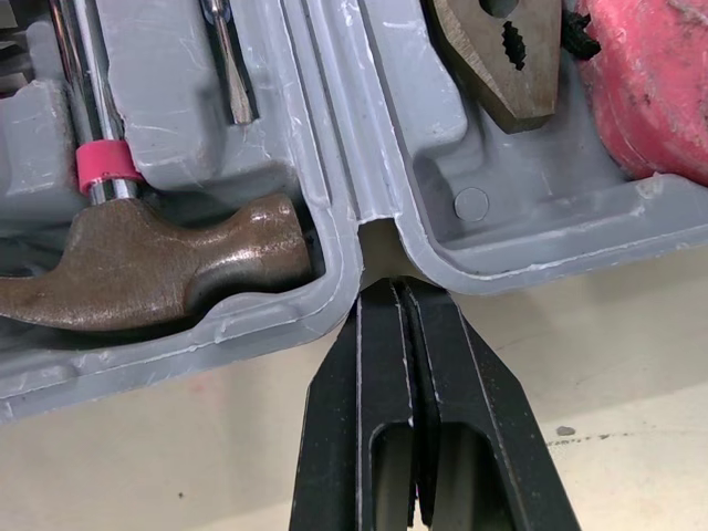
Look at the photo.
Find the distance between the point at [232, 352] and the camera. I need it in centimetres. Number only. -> 8.2
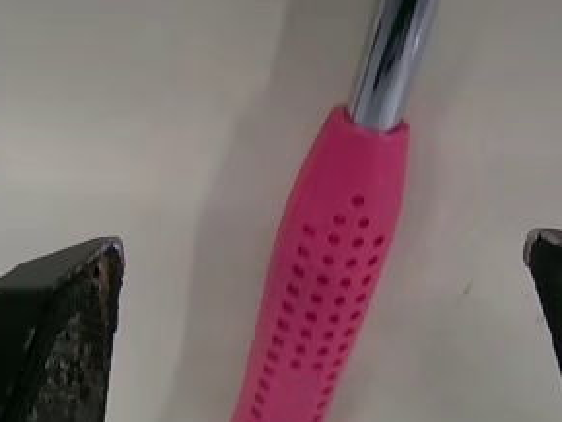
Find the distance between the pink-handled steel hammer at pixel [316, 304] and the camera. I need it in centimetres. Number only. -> 15.1
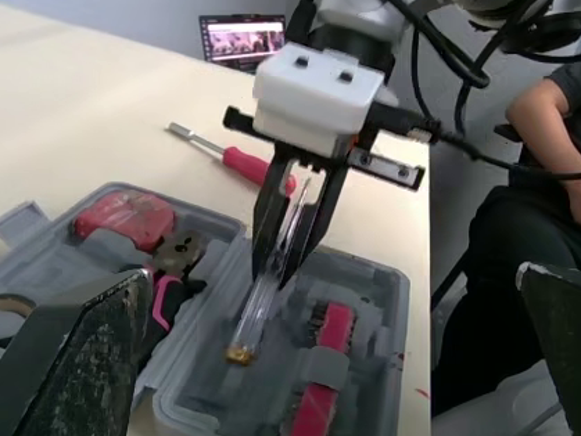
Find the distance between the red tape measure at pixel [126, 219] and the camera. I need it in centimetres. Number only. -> 38.5
